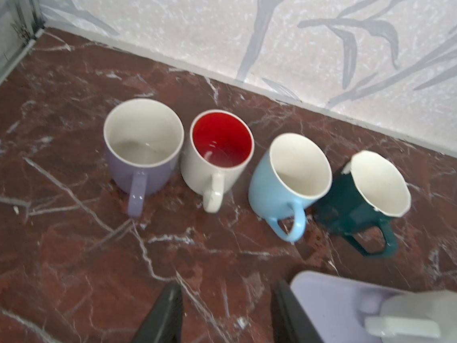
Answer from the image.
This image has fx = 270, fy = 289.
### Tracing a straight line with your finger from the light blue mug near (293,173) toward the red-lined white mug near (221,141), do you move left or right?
Left

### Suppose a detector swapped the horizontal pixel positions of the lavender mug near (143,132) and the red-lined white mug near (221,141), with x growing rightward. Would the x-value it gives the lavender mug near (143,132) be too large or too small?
Too large

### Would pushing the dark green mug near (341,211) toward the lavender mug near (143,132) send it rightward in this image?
No

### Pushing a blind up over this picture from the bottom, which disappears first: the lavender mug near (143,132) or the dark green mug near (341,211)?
The dark green mug

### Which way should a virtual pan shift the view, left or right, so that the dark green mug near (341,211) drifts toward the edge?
Left

